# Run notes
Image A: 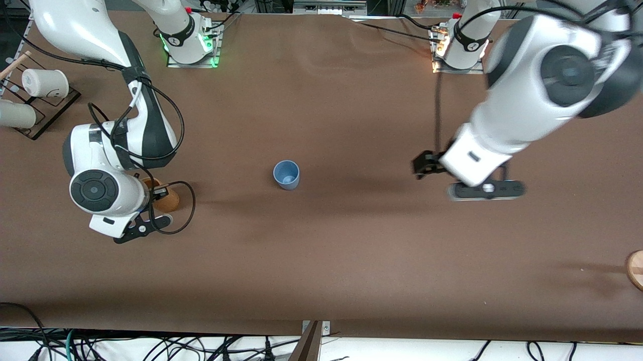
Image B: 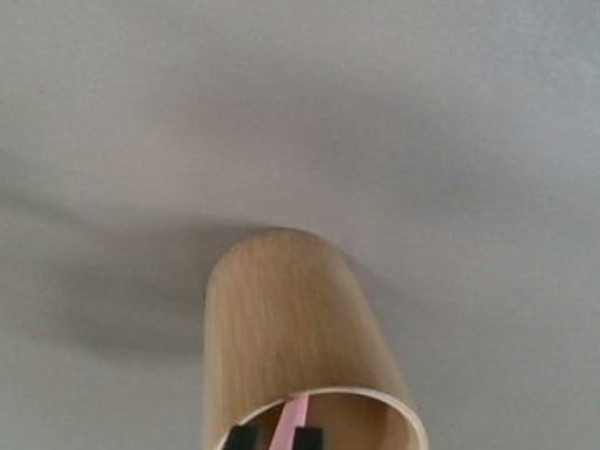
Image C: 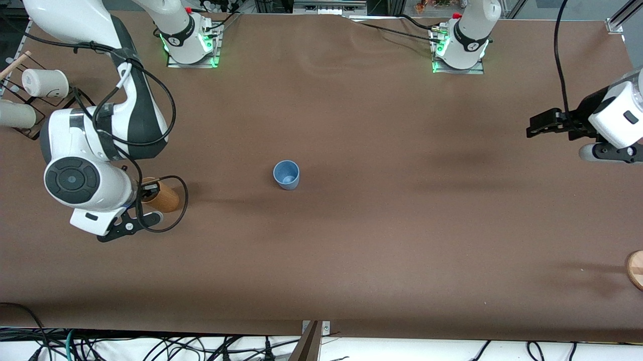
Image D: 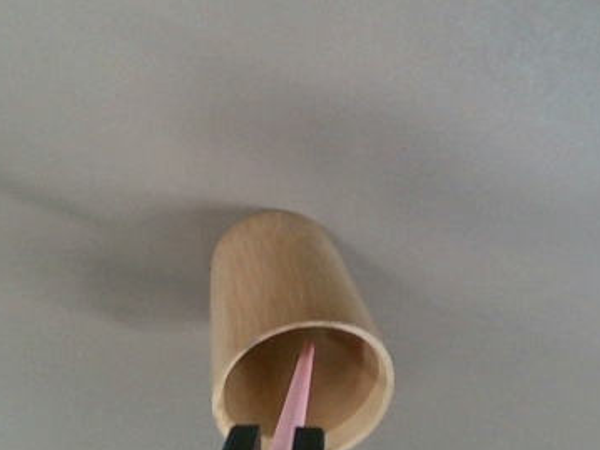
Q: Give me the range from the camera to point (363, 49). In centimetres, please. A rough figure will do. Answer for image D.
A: 36 centimeters.
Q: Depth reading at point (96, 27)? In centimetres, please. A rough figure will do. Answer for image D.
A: 34 centimeters.
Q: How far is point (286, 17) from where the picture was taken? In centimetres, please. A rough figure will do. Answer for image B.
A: 29 centimeters.
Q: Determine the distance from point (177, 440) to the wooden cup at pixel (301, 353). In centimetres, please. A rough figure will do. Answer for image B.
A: 18 centimeters.
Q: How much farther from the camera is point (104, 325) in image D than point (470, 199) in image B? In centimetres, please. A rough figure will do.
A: 7 centimeters.
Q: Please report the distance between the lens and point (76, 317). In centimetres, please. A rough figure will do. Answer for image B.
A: 33 centimeters.
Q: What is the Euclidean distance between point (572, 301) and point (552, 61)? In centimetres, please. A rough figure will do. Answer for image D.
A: 17 centimeters.
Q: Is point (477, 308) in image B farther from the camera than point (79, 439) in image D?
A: No.
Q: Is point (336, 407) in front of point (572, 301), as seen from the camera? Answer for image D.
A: Yes.
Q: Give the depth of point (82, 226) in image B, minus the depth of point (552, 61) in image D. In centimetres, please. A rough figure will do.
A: -6 centimeters.
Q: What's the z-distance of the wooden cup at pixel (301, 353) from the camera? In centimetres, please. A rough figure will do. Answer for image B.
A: 23 centimeters.
